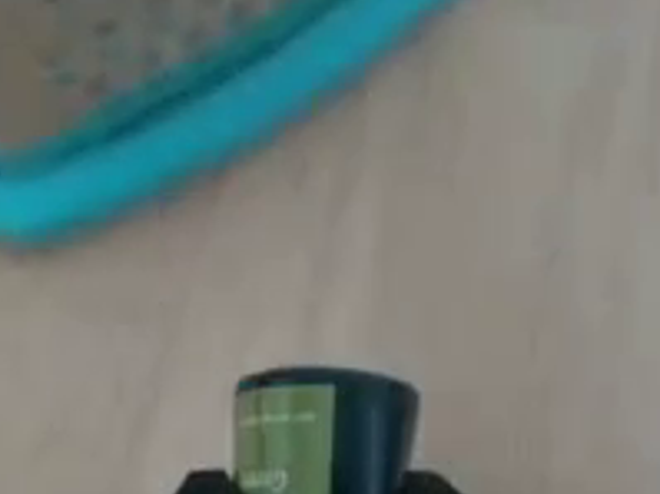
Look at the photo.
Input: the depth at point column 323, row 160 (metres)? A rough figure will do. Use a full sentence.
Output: Looking through the camera, point column 323, row 160 is about 0.15 meters away.
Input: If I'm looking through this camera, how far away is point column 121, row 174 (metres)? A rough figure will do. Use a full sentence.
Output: The z-distance from the camera to point column 121, row 174 is 0.14 meters.
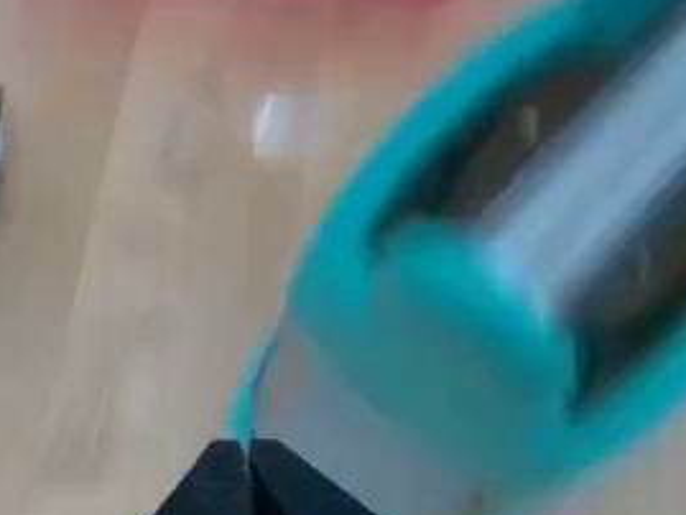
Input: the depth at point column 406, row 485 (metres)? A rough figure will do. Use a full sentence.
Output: Looking through the camera, point column 406, row 485 is about 0.22 meters away.
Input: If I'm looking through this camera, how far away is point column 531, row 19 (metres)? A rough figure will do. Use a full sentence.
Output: The z-distance from the camera to point column 531, row 19 is 0.21 meters.
